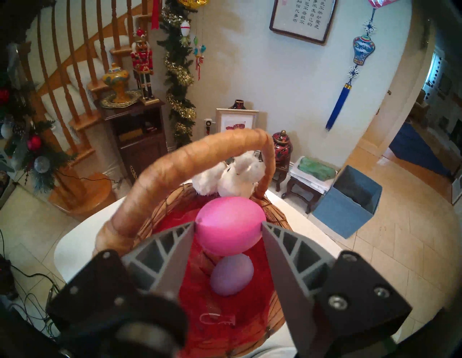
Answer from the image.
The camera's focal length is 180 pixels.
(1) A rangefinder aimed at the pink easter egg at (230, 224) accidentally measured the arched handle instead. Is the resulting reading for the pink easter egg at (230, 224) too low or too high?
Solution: Too low.
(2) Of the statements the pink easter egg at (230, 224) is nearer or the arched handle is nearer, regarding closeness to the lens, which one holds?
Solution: The arched handle is nearer.
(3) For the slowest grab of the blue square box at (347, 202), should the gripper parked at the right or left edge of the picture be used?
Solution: Left.
